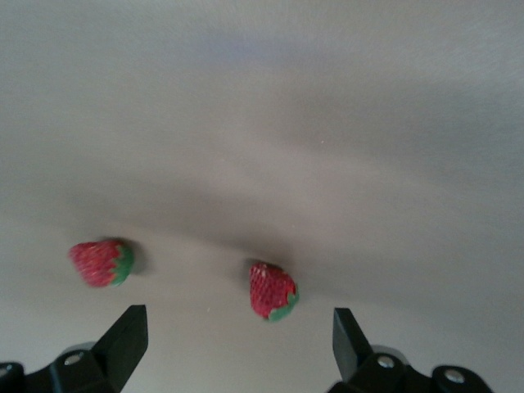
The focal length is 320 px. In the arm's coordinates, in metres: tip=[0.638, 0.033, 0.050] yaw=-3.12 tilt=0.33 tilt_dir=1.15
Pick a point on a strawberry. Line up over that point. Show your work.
Strawberry: pixel (273, 290)
Going straight down, the gripper lands at: (258, 254)
Offset right in the picture: about 0.012 m
Offset up in the picture: about -0.015 m
Picture right, in the arm's axes = (cos(yaw), sin(yaw)) = (cos(-3.12), sin(-3.12)) = (-1.000, -0.022)
Picture up, in the arm's axes = (-sin(yaw), cos(yaw)) = (0.022, -1.000)
Move = offset right * picture right + offset up * picture up = 0.012 * (-1.000, -0.022) + (-0.015) * (0.022, -1.000) = (-0.012, 0.015) m
Target = tip + move = (0.638, 0.033) + (-0.012, 0.015) = (0.626, 0.048) m
Distance to move = sqrt((-0.012)^2 + 0.015^2) = 0.019 m
Lined up already (within 0.02 m)? 0.019 < 0.02, so yes
